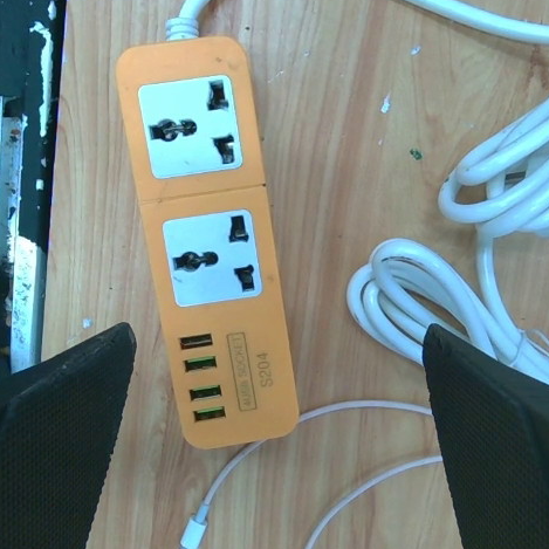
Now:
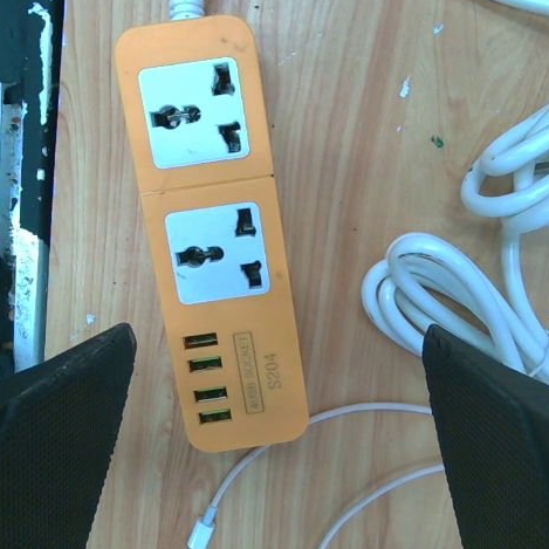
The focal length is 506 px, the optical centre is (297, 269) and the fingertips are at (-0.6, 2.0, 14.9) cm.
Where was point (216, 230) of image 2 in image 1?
[211, 237]
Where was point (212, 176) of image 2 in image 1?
[207, 185]
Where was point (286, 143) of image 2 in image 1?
[275, 155]
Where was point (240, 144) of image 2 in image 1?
[233, 156]
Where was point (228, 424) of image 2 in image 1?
[222, 421]
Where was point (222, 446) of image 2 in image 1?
[216, 443]
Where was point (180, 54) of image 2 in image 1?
[178, 72]
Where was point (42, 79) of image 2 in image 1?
[42, 93]
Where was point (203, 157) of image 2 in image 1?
[198, 168]
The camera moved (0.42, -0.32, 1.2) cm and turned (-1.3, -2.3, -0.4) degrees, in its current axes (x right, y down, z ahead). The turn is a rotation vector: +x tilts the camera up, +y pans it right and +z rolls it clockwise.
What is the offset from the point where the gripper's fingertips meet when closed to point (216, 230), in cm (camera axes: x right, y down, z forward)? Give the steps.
In image 1: (211, 237)
Lens distortion: small
Without the rotation = (211, 237) rotated by (1.3, 2.3, 0.4) degrees = (232, 225)
Shift in x = 232 - 216 = 16 px
Pixels from centre = 232 - 297 = -65 px
Depth = (focal length × move right - pixels from centre × move ahead) / shift = (506 × 0.42 - (-65) × 1.2) / 16 = (212.52 - (-78)) / 16 = 290.52 / 16 = 18.2 cm
Right of the camera = (x - centre x) × depth / focal length = (216 - 297) × 18.2 / 506 = -2.9 cm
Down from the camera = (y - centre y) × depth / focal length = (230 - 269) × 18.2 / 506 = -1.4 cm
From the fingertips = (right, down, depth) - fingertips = (-2.9, -1.4, 18.2) - (-0.6, 2.0, 14.9) = (-2.3, -3.4, 3.3) cm
If I closed now, would that point be between the fingertips? no
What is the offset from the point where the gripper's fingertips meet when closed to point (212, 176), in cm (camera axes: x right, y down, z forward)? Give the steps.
In image 1: (207, 185)
Lens distortion: small
Without the rotation = (207, 185) rotated by (1.3, 2.3, 0.4) degrees = (228, 173)
Shift in x = 228 - 212 = 16 px
Pixels from centre = 228 - 297 = -69 px
Depth = (focal length × move right - pixels from centre × move ahead) / shift = (506 × 0.42 - (-69) × 1.2) / 16 = (212.52 - (-82.8)) / 16 = 295.32 / 16 = 18.5 cm
Right of the camera = (x - centre x) × depth / focal length = (212 - 297) × 18.5 / 506 = -3.1 cm
Down from the camera = (y - centre y) × depth / focal length = (176 - 269) × 18.5 / 506 = -3.4 cm
From the fingertips = (right, down, depth) - fingertips = (-3.1, -3.4, 18.5) - (-0.6, 2.0, 14.9) = (-2.5, -5.4, 3.6) cm
If I closed now, would that point be between the fingertips? no
